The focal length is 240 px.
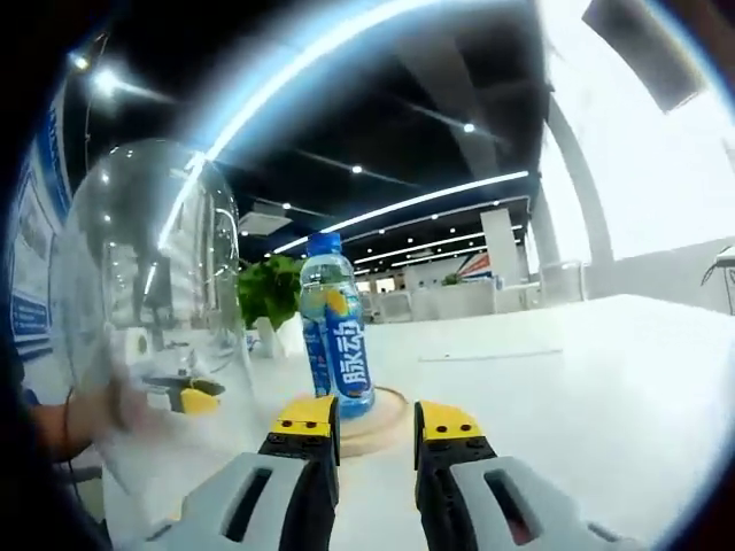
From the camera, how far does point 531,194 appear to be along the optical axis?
4.27 m

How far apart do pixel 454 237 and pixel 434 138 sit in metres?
2.85

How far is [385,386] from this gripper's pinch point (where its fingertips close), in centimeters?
26.6

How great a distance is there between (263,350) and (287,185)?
3228mm

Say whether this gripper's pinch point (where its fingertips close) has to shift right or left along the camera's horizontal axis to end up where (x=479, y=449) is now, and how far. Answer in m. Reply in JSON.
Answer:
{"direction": "right", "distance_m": 0.022}

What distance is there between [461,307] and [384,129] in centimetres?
242.4

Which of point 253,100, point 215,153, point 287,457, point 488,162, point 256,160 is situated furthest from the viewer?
point 488,162

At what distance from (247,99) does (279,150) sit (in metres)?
0.96

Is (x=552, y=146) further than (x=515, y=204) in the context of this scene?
No

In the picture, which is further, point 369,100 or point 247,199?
point 247,199

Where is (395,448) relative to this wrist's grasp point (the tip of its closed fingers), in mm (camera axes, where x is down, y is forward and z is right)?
(99, 61, 6)

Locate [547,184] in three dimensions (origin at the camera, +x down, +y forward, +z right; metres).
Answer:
(-1.576, 2.949, 2.711)

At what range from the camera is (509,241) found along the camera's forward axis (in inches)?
181.18

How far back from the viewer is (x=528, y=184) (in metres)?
3.85

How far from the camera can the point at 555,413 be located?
0.17m

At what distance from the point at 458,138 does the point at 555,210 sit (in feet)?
6.08

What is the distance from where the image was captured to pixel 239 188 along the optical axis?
9.948ft

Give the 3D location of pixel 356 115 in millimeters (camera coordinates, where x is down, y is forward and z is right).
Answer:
(-1861, 2228, -232)

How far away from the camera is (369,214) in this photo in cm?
434.1

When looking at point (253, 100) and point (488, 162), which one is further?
point (488, 162)

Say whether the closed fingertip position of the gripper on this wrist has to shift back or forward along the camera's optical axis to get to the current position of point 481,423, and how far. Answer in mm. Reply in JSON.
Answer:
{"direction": "forward", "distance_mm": 73}

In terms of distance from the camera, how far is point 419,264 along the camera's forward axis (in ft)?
17.18

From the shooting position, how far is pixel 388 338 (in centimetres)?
84.9

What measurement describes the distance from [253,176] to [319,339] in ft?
11.41

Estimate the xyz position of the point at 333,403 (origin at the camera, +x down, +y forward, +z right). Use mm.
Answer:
(54, 98, -20)

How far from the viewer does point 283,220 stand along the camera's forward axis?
3.93m

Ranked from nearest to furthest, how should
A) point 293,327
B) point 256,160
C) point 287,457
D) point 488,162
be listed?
point 287,457
point 293,327
point 256,160
point 488,162
